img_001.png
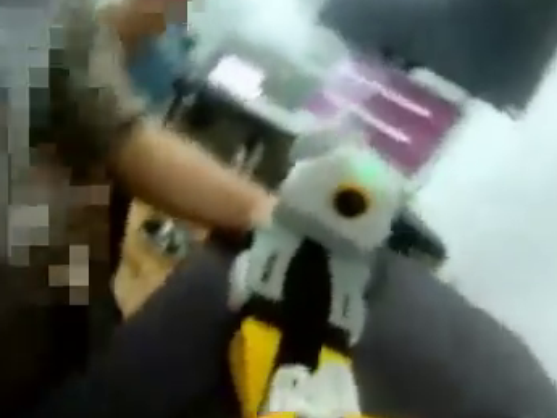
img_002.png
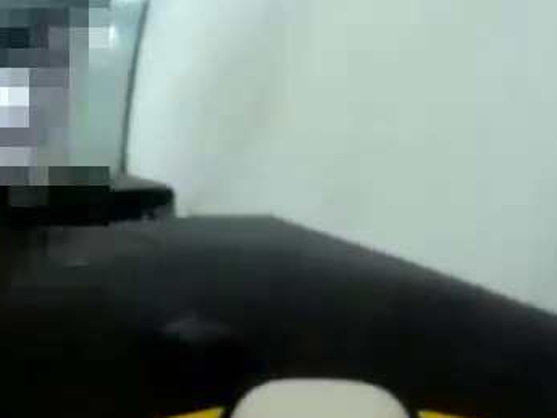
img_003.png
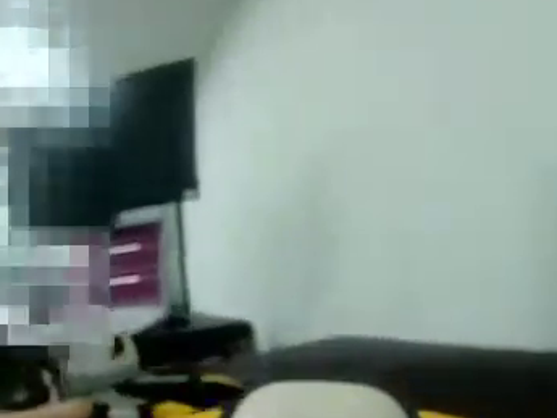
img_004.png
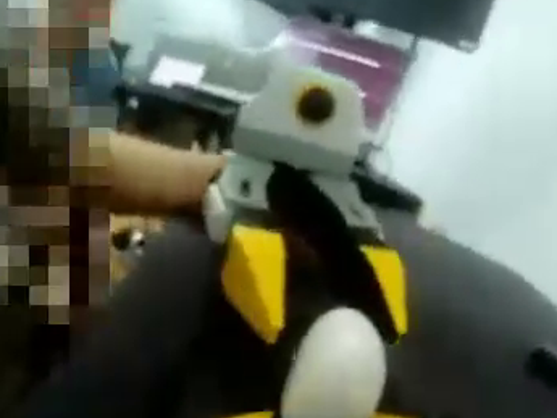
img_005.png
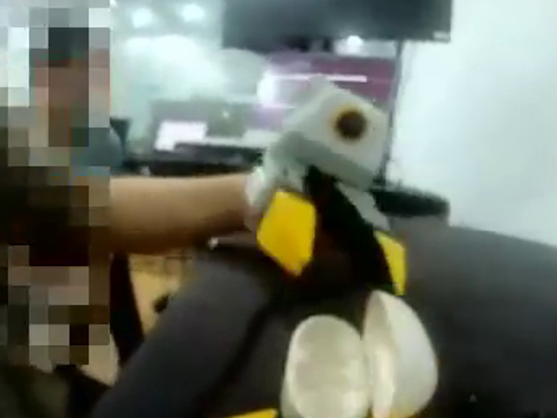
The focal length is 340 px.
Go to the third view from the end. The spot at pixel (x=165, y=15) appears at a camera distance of 1.522m.
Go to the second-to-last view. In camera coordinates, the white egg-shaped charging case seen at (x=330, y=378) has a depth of 0.091m.
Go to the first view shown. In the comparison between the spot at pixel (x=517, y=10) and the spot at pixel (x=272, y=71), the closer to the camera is the spot at pixel (x=517, y=10).
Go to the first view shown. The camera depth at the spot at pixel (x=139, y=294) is 1.242m.
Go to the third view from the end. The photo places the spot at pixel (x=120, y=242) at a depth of 0.814m.
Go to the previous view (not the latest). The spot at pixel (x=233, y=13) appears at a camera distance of 2.337m.
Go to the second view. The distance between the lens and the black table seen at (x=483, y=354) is 0.195m.
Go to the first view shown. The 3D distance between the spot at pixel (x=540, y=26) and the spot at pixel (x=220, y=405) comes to 0.790m.
